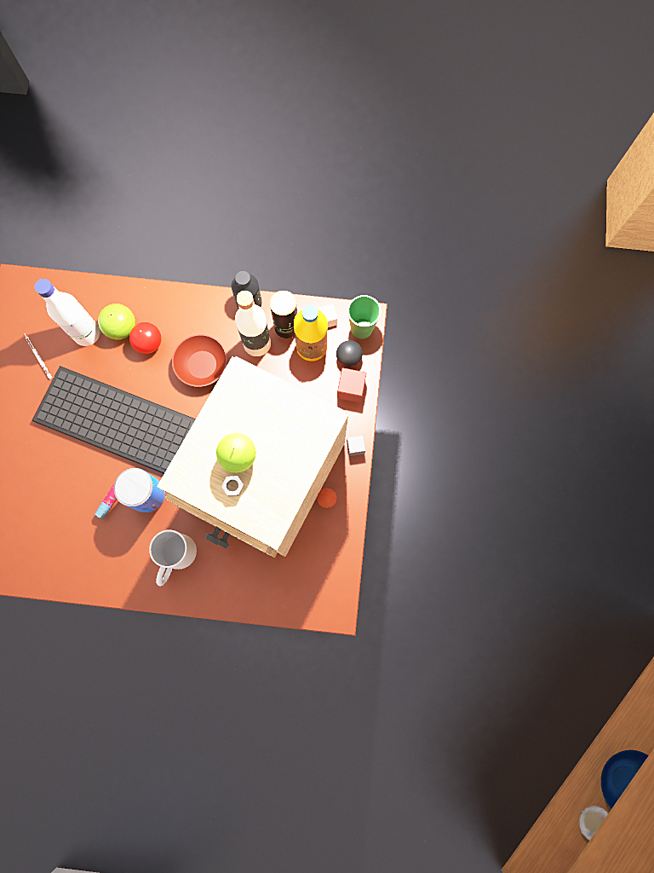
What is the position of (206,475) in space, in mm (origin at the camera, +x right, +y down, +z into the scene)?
(-206, 66, 1145)

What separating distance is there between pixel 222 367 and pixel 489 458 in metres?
1.12

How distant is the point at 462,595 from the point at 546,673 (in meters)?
0.34

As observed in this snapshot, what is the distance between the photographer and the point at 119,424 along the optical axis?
139.4cm

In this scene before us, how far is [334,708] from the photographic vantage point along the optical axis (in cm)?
203.7

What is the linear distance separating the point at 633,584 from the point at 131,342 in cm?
169.7

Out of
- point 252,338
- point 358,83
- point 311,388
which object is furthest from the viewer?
point 358,83

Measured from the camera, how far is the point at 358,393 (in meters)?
1.37

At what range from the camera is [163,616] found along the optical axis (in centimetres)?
209.6

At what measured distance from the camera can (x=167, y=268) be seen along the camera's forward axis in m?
2.36

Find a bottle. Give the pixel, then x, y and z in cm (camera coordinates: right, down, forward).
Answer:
[68, 314], at (-50.6, -23.9, 130.8)

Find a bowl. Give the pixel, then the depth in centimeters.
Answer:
[199,360], 143.9 centimeters

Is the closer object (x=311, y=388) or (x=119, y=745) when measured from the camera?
(x=311, y=388)

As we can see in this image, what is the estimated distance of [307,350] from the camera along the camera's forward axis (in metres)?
1.38

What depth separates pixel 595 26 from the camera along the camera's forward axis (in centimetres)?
259.4

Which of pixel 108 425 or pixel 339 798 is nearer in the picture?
pixel 108 425

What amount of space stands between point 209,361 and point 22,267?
481 mm

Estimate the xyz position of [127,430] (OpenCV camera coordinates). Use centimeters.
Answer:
(-41.6, -1.2, 139.2)

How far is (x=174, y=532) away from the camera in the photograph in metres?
1.27
